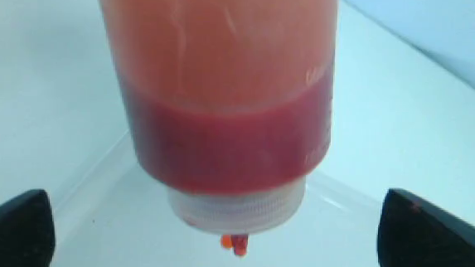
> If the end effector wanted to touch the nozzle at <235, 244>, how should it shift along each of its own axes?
0.016 m to the right, 0.086 m down, 0.114 m forward
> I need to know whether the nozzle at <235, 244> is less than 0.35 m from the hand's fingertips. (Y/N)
Y
